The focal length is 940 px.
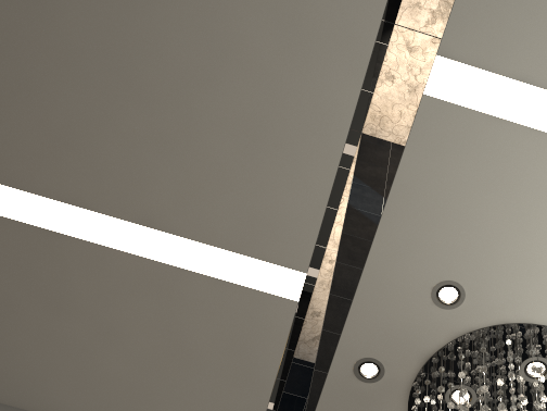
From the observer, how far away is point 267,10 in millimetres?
4744

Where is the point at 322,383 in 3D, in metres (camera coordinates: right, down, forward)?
(0.30, 1.08, 5.70)

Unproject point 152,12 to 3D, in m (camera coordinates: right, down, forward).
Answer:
(-0.57, -0.89, 4.84)

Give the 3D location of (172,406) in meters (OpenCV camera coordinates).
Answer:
(-0.66, 1.28, 5.97)

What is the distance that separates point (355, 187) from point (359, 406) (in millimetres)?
1484

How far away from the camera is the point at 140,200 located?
17.5 ft

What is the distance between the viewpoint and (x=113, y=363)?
588 cm

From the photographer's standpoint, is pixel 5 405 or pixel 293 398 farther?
pixel 5 405

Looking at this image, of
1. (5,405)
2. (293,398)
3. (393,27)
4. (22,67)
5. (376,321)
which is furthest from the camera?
(5,405)

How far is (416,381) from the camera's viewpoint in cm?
557

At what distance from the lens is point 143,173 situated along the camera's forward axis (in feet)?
17.2

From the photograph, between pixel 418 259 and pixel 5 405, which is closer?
pixel 418 259

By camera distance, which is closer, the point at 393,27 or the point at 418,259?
the point at 393,27

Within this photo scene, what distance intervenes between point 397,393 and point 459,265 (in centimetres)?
97

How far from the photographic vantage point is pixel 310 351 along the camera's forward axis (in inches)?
220

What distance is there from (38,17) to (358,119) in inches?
64.4

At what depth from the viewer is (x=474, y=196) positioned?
4.99m

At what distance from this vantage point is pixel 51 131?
5218 millimetres

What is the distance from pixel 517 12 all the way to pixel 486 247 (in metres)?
1.23

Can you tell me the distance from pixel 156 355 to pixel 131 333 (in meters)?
0.21

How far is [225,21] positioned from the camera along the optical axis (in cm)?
480

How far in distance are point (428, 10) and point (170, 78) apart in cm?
132

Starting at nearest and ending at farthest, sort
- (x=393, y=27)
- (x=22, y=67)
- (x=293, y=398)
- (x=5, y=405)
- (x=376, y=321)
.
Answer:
(x=393, y=27) < (x=22, y=67) < (x=376, y=321) < (x=293, y=398) < (x=5, y=405)
